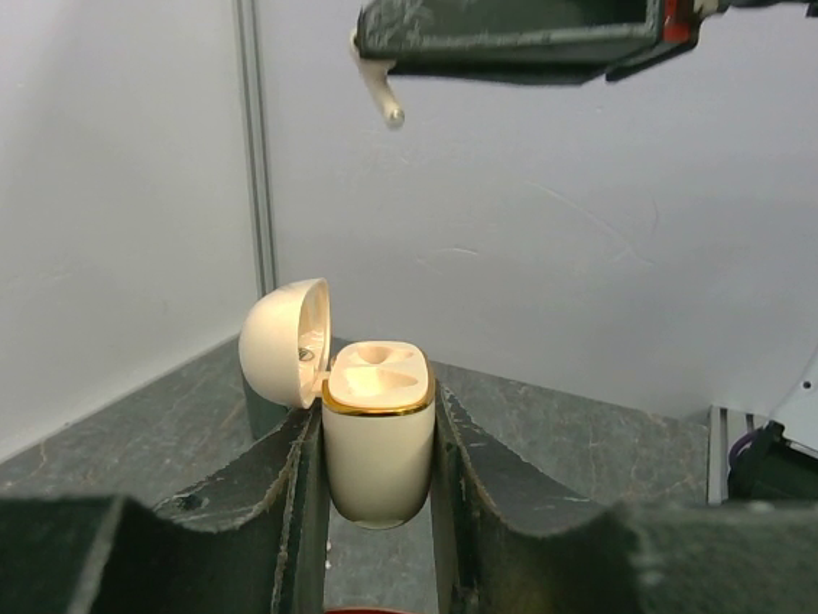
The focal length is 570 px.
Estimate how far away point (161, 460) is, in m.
0.638
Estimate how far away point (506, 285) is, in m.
0.817
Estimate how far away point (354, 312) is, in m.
0.959
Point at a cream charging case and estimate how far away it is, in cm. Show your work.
Pixel: (376, 395)
Edge pixels: (279, 288), (426, 496)
Size in the image = sqrt((426 - 279)^2 + (496 - 288)^2) = 255 px
True size ≈ 5.1 cm
Depth = focal length * true size / size in the image = 570 * 5.1 / 255 = 11.4 cm
